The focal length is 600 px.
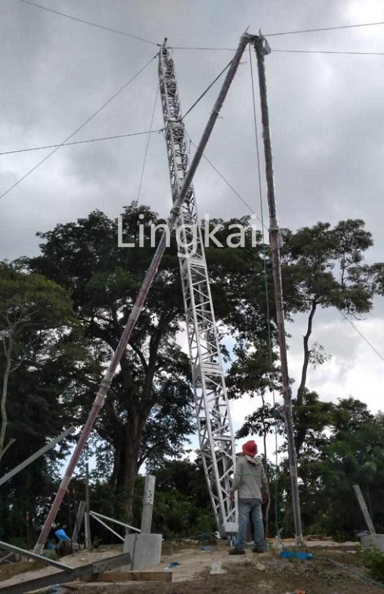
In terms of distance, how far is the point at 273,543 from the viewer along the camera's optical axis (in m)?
12.4

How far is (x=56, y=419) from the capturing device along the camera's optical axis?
85.0ft

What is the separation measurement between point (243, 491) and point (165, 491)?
2322 cm

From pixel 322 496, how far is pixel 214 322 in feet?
22.3

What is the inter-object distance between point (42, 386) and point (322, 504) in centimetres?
1195

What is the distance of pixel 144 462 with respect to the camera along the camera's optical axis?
30469 millimetres

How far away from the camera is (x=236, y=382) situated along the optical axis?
947 inches

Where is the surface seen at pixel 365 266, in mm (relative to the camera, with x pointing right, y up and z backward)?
(6724, 1185, -23500)

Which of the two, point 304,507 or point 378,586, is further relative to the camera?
point 304,507

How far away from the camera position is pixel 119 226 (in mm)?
25828

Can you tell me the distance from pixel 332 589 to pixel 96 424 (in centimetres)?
2085

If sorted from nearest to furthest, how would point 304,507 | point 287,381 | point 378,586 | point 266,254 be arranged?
point 378,586 < point 287,381 < point 304,507 < point 266,254

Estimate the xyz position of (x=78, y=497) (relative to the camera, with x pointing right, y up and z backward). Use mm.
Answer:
(-4876, -8567, -25922)

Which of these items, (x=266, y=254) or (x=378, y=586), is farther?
(x=266, y=254)

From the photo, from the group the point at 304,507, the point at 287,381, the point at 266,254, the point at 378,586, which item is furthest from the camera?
the point at 266,254

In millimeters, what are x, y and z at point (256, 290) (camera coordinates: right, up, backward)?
(2579, 273, -24344)

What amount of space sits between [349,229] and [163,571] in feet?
60.6

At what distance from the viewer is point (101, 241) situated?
87.4 feet

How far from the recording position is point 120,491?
2475 centimetres

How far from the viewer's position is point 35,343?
22.7 metres

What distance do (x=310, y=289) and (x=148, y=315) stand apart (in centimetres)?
727

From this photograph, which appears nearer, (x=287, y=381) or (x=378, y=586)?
(x=378, y=586)

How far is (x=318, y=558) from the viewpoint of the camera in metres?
8.45
